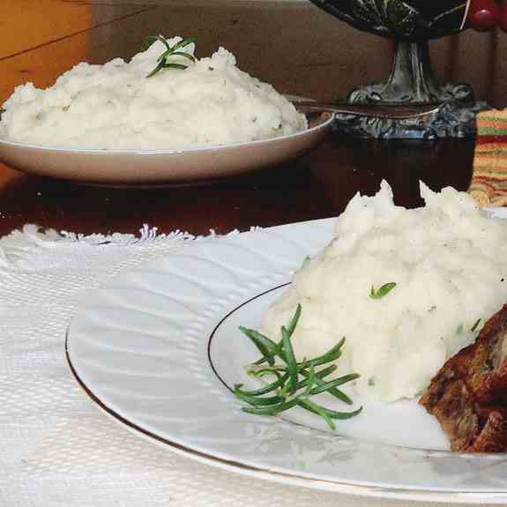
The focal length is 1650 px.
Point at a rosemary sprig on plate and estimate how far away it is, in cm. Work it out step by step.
Position in the image: (293, 377)
Opposite edges: (254, 362), (361, 406)
Apparent span = √((361 − 254)² + (406 − 362)²) = 116 px
Physical span ≈ 4.8 cm
Distance = focal length × physical span / apparent span = 1650 × 4.8 / 116 = 68.3 cm
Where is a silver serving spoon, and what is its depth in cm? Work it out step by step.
Position in the image: (369, 109)
Opposite edges: (292, 102), (438, 109)
Apparent span = √((438 − 292)² + (109 − 102)²) = 146 px
Physical span ≈ 9.1 cm
Distance = focal length × physical span / apparent span = 1650 × 9.1 / 146 = 102.8 cm
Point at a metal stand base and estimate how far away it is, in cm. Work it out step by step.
Position in the image: (413, 90)
Opposite edges: (335, 116), (485, 102)
Apparent span = √((485 − 335)² + (116 − 102)²) = 151 px
Physical span ≈ 10.1 cm
Distance = focal length × physical span / apparent span = 1650 × 10.1 / 151 = 110.4 cm
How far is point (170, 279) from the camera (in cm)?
77.0
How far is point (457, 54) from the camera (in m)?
1.416
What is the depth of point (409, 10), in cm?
105.6
